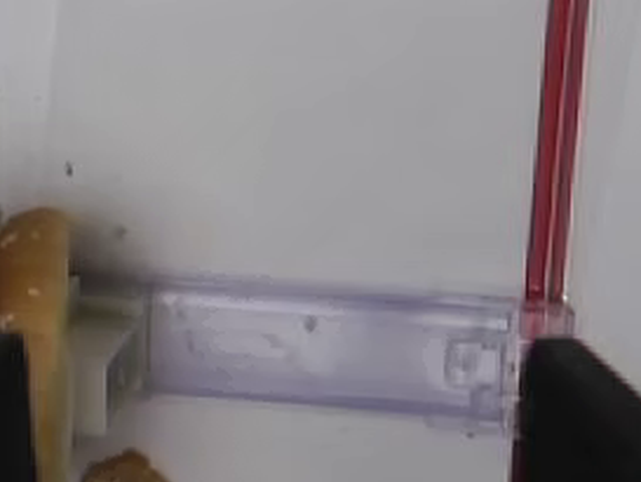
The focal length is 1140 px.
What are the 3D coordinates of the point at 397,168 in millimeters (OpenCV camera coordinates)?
(21, -20, 312)

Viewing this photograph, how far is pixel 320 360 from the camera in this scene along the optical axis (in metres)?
0.33

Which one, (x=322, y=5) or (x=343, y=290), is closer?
(x=322, y=5)

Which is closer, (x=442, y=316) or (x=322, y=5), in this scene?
(x=322, y=5)

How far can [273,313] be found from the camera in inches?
12.81

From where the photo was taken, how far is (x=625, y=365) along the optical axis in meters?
0.33

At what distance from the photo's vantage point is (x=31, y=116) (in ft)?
1.03

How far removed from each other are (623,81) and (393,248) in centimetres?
7.6

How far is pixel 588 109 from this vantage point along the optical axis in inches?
12.04

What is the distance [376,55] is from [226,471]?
0.13m

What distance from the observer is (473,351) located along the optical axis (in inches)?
12.81

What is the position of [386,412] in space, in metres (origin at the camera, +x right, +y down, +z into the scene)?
(0.018, 0.048, 0.332)

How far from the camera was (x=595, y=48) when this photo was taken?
30.1cm

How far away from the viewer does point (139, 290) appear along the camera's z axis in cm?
32.5

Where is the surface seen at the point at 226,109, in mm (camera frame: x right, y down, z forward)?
(-26, -36, 310)

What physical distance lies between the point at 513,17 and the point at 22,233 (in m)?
0.14

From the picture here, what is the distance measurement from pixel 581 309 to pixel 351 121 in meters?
0.08

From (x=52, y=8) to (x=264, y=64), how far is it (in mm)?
60

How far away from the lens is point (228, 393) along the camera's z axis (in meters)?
0.33

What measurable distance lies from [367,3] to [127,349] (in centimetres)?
11.1
